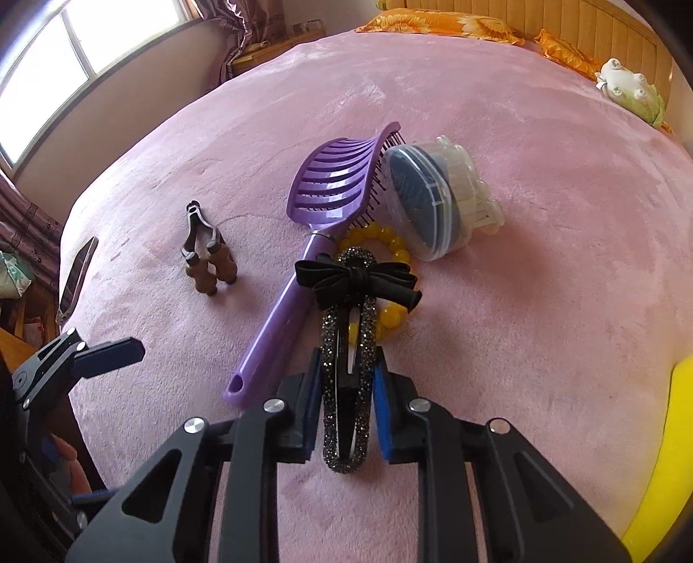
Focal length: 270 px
Question: How far away does the pink bedspread @ x=541, y=282 sit from the point where this was shot? (in inches) Leave out the unit.
Answer: 5.6

Question: How far off is the blue lid @ x=433, y=203 from whoever took this picture? (in inches) Leave out the unit.
Answer: 4.7

Question: Distance to the spot at x=124, y=230 exceeds distance to the brown wooden roller massager @ x=208, y=256 by how much? (in inches) Leave out the unit.
Answer: 3.6

Question: 5 inches: is the purple hairbrush @ x=333, y=190 farther than that from the camera? Reply YES or NO.
Answer: YES

